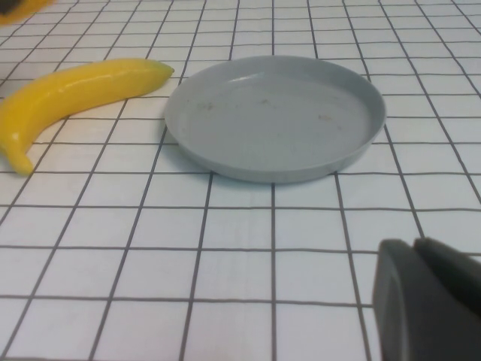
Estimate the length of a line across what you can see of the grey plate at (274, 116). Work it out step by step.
Actual span ≈ 18.9 cm
Edge pixels: (164, 119), (385, 119)
Span in the image = 385 - 164 = 221 px
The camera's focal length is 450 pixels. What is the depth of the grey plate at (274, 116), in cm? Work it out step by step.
Depth = focal length · actual span / span in the image = 450 · 18.9 / 221 = 38.5 cm
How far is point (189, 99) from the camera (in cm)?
44.1
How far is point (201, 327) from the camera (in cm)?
26.0
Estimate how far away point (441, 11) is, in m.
0.611
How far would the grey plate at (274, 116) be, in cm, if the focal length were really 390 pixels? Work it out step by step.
Depth = focal length · actual span / span in the image = 390 · 18.9 / 221 = 33.4 cm
